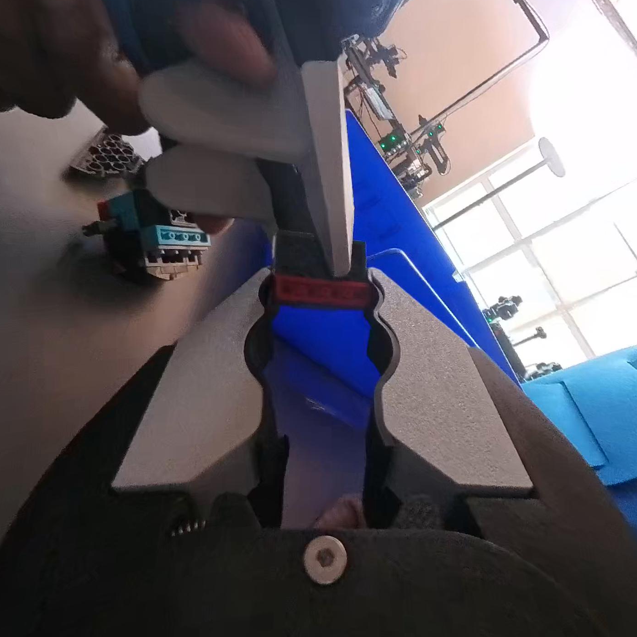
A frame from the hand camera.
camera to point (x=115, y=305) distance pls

160 mm

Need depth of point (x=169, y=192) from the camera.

139 mm

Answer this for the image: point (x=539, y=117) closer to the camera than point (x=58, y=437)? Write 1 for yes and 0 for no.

0

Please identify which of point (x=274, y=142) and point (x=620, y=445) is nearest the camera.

Point (x=274, y=142)

